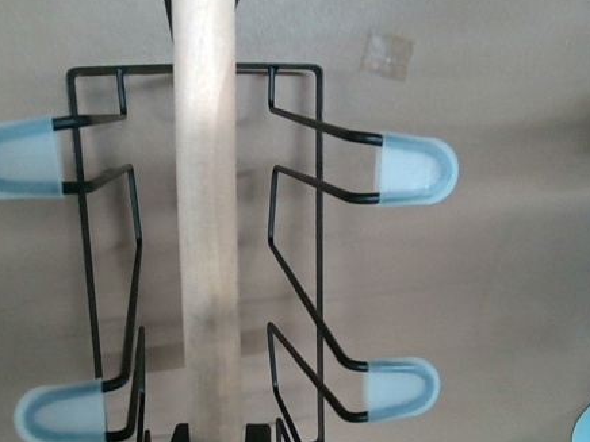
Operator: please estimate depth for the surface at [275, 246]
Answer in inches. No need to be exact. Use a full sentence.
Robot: The camera sees the surface at [275, 246] at a depth of 13 inches.
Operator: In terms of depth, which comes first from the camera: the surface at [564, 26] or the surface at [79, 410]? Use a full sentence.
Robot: In the depth comparison of the surface at [564, 26] and the surface at [79, 410], the closer one is the surface at [79, 410].
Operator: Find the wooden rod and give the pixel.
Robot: [207, 196]
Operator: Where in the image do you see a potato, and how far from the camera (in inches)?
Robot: I can't spot any potato.
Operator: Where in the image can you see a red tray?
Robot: This photo doesn't show any red tray.
